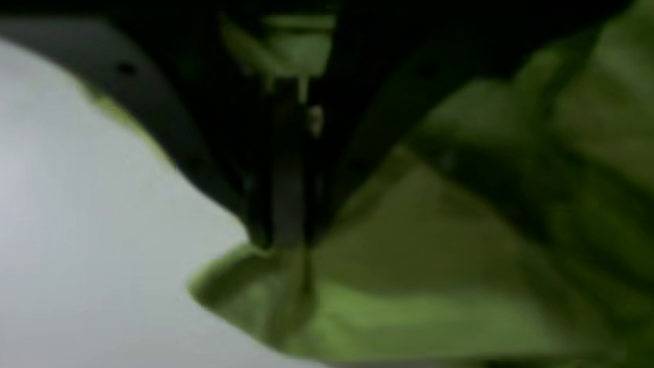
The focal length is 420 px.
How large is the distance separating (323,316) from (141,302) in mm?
61

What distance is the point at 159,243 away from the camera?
0.458ft

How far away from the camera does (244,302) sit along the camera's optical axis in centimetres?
13.8

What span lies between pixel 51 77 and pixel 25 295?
7.9 centimetres

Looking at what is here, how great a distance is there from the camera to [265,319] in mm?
136

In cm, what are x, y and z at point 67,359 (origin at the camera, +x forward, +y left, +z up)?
(12.3, 8.1, -5.5)

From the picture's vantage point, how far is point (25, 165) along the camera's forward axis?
13.7 centimetres

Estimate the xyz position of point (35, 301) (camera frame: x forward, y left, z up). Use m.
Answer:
(0.125, 0.093, -0.038)

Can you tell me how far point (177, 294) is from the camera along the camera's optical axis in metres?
0.14

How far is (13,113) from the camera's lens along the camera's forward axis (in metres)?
0.14

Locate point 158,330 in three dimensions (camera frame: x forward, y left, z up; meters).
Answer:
(0.131, 0.055, -0.048)

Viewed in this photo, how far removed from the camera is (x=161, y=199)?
145 millimetres

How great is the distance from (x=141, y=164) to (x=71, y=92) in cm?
3.9

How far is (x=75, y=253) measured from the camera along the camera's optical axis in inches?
5.20

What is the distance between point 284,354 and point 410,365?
1.61 inches

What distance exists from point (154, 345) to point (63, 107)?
0.09m

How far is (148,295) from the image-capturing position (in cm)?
13.4
